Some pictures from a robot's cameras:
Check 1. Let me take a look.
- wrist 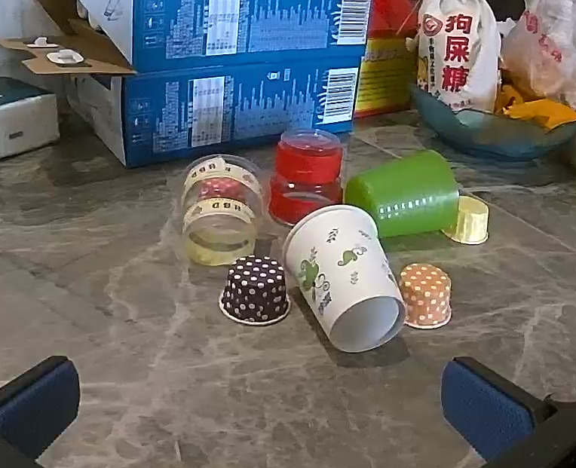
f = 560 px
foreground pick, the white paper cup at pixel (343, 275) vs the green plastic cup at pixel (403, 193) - the white paper cup
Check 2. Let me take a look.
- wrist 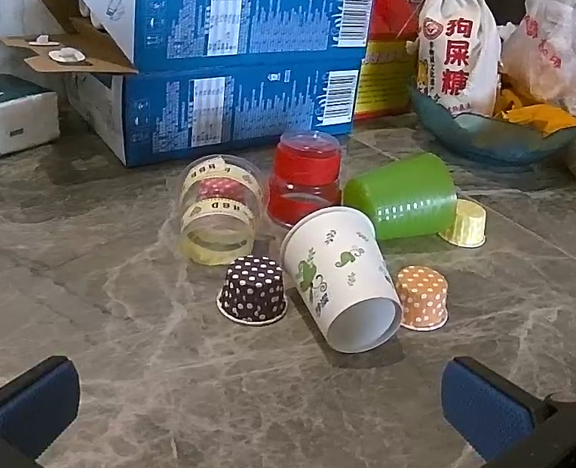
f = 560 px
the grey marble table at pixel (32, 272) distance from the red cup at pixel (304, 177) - 236 mm
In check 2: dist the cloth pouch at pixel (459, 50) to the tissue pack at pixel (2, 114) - 527 mm
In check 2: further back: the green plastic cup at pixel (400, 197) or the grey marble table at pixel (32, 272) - the green plastic cup
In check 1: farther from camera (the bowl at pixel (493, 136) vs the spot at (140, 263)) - the bowl at pixel (493, 136)
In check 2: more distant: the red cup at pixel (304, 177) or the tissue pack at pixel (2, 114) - the tissue pack
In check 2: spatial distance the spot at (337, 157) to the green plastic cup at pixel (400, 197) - 66 mm
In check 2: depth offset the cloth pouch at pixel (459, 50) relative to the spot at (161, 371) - 289 mm
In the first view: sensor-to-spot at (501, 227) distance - 529 mm
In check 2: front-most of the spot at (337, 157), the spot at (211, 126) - the spot at (337, 157)
